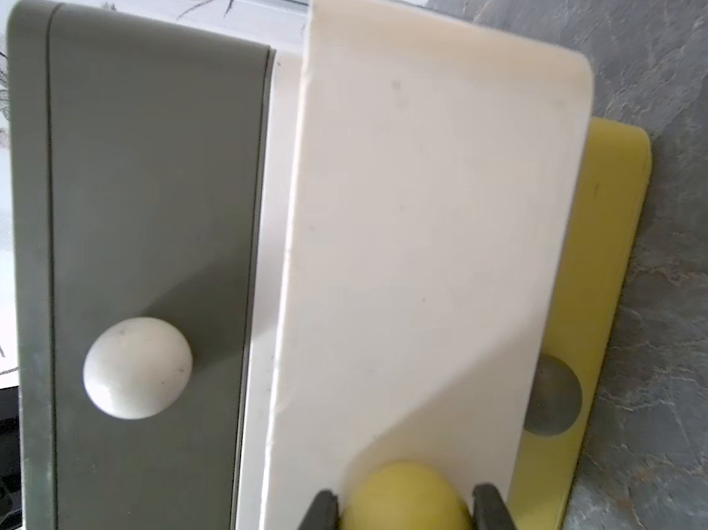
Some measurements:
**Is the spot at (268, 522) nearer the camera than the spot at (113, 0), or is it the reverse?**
The spot at (268, 522), I think.

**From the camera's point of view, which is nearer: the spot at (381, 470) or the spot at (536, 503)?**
That would be the spot at (381, 470).

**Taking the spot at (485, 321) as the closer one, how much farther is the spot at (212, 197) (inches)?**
by 2.2 in

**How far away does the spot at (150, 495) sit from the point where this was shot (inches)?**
The camera is 6.6 in from the spot at (150, 495).

